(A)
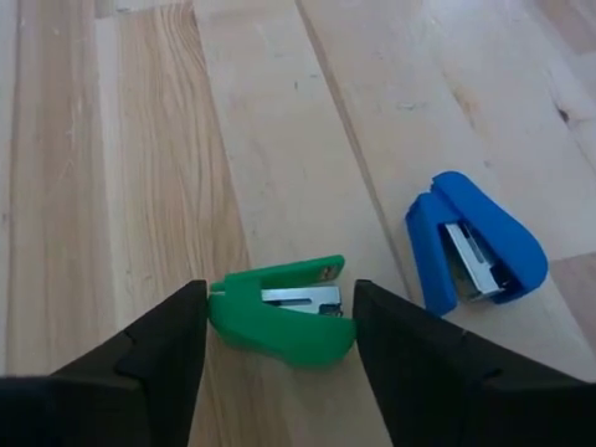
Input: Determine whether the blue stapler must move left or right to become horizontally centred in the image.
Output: left
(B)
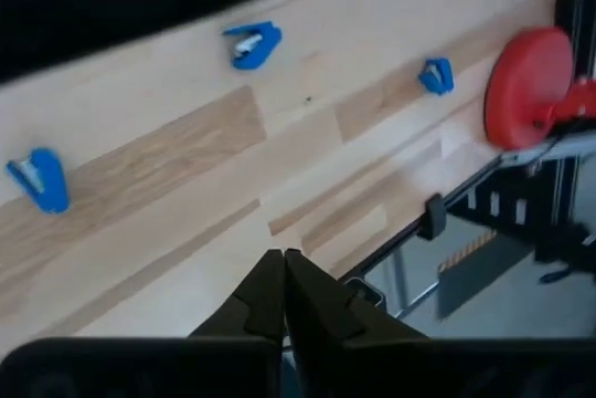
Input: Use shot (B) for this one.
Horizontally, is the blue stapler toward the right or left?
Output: left
